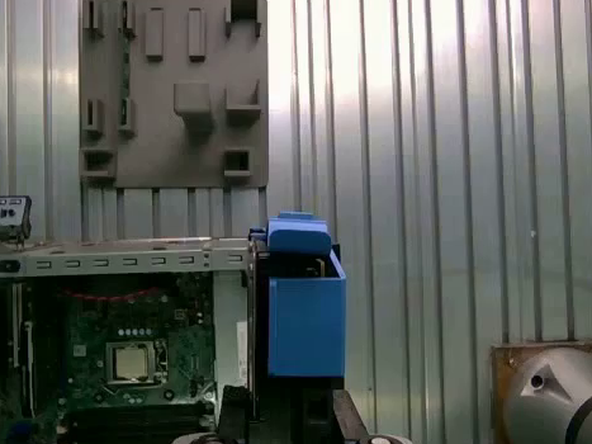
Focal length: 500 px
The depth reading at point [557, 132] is 23.9 inches.
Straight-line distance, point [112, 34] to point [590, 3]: 22.2 inches.
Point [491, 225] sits 23.6 inches from the camera.
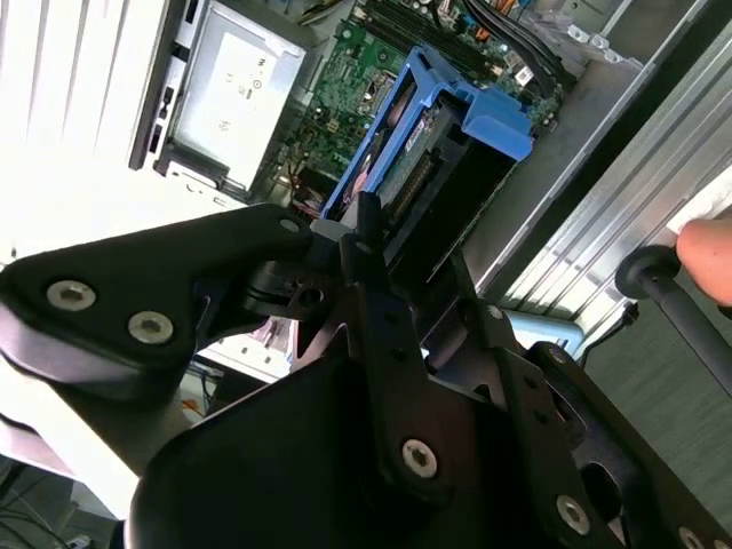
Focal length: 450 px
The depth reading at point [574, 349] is 25.1 inches.
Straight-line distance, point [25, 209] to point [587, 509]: 29.4 inches.
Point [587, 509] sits 2.8 inches from the camera.
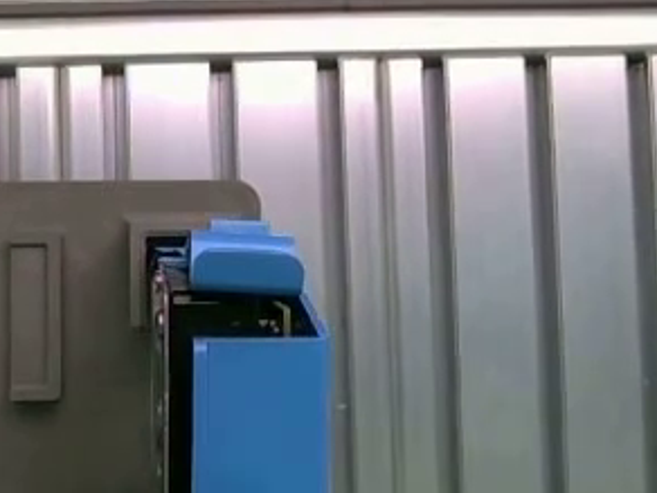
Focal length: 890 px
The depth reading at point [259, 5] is 12.9 inches.
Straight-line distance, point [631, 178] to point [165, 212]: 7.0 inches.
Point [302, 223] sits 13.1 inches from the camera.
